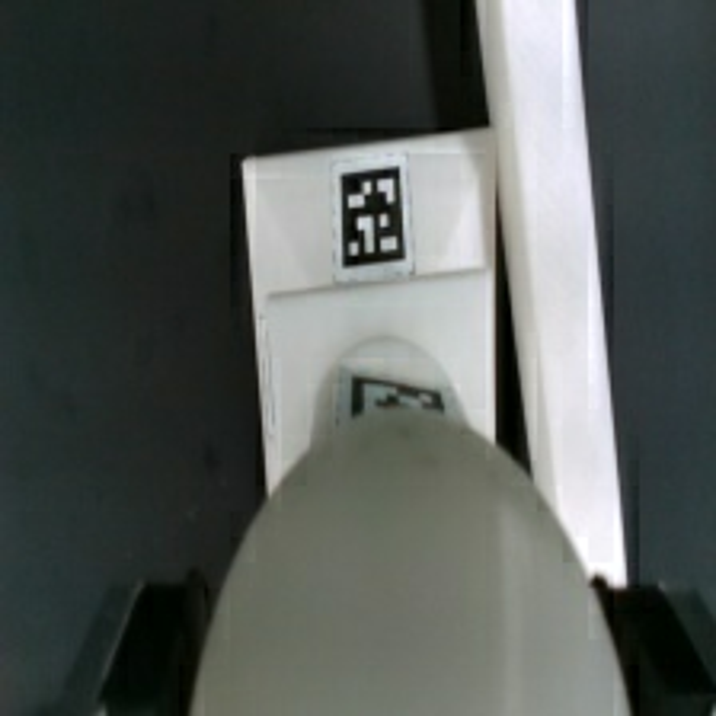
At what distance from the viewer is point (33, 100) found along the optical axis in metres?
0.175

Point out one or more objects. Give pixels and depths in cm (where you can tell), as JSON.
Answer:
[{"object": "bulb", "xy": [417, 560]}, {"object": "tagged base block", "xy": [375, 273]}, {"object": "wall", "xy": [538, 257], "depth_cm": 15.2}]

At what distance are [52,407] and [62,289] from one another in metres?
0.027

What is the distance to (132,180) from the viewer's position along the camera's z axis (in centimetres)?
17.9

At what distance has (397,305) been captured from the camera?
0.399ft

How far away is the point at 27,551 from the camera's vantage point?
0.202m

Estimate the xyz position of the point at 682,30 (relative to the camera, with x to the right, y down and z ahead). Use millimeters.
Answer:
(109, -62, 173)

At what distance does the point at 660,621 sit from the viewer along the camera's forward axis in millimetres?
82

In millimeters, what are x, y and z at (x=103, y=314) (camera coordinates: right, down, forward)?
(-95, -8, 187)

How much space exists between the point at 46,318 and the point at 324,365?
0.126 meters

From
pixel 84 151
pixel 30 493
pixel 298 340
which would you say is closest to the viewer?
pixel 298 340

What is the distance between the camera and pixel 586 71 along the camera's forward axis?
0.573ft

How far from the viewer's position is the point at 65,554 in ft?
0.663

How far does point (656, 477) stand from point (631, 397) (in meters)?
0.023

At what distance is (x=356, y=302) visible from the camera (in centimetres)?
12.0

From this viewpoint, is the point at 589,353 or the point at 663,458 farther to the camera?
the point at 663,458

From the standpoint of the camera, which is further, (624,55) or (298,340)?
(624,55)

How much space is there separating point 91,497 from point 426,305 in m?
0.148
